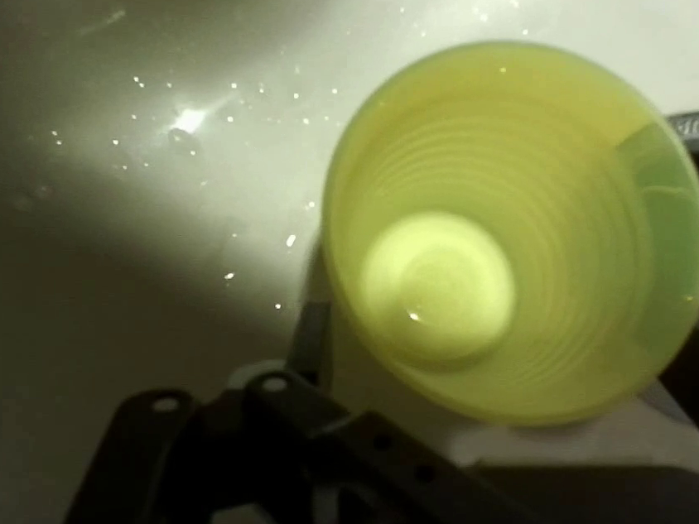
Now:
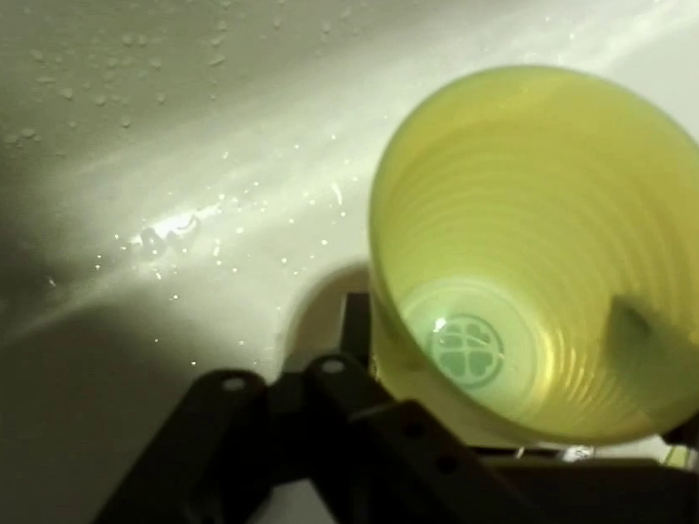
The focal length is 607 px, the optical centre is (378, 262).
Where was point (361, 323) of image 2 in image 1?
on the gripper
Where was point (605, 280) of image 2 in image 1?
moved
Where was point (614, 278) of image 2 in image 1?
moved
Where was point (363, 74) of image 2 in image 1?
out of view
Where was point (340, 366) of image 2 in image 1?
on the gripper
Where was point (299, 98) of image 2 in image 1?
out of view
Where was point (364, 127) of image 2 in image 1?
out of view
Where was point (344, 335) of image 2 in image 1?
on the gripper
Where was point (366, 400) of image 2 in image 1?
on the gripper
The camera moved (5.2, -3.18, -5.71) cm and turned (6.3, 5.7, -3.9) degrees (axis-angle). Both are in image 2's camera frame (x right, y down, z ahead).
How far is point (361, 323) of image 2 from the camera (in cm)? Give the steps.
In image 1: it moves with the camera, so can't triangulate
Estimated depth ≈ 14.2 cm
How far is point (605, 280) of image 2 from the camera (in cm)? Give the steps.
In image 1: it moved, so can't triangulate
Estimated depth ≈ 16.1 cm
